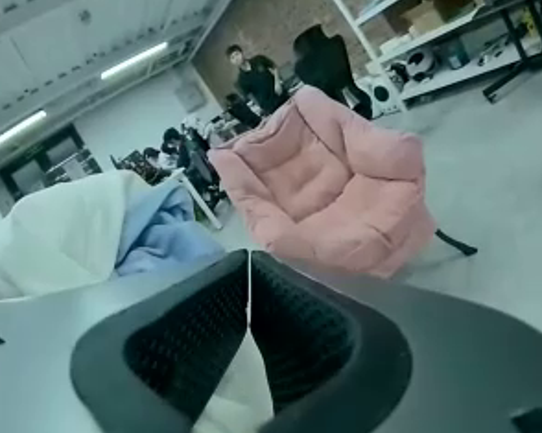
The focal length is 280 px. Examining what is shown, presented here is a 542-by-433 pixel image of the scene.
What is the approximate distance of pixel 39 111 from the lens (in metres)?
2.864

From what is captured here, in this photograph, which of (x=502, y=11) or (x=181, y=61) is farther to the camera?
(x=181, y=61)

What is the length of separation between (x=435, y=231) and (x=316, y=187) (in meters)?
0.506

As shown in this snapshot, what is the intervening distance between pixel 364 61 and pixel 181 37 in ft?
10.954

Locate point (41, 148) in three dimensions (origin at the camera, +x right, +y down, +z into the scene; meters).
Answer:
(-3.988, -0.907, 3.901)

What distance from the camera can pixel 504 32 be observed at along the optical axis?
1.670 metres

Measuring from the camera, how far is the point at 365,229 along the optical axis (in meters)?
0.887

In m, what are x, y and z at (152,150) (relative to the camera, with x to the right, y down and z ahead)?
(-1.831, -0.942, 3.984)

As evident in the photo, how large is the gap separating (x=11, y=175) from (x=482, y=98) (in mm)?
6506

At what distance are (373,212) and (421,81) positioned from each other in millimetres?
2081

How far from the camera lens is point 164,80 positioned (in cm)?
460.4

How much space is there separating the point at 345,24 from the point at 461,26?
1.363 metres

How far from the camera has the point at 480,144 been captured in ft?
4.751

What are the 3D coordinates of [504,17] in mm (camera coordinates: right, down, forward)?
(1664, -1199, 1268)

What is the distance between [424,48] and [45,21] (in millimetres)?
3914

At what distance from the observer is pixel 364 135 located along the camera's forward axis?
1.022 metres

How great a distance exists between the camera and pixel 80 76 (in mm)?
3279

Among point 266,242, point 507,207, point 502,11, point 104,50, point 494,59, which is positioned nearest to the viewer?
point 266,242

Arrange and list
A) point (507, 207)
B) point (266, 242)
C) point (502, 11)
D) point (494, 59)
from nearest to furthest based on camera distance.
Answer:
point (266, 242) → point (507, 207) → point (502, 11) → point (494, 59)

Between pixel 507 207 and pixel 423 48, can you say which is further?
pixel 423 48

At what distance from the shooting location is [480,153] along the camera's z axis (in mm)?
1400

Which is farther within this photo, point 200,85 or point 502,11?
point 200,85

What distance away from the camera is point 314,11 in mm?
2816
